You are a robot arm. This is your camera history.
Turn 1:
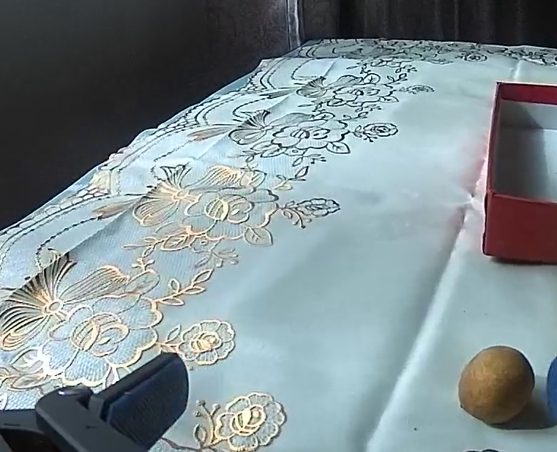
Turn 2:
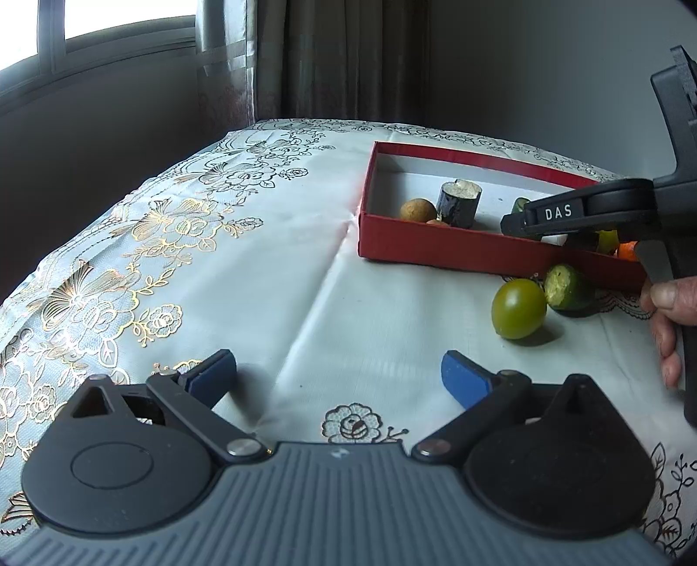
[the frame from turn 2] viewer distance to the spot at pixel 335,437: 12.3 centimetres.
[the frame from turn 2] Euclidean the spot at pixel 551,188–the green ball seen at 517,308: 27.6 centimetres.
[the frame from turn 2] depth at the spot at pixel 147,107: 58.2 centimetres.
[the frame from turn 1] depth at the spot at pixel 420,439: 16.7 centimetres.
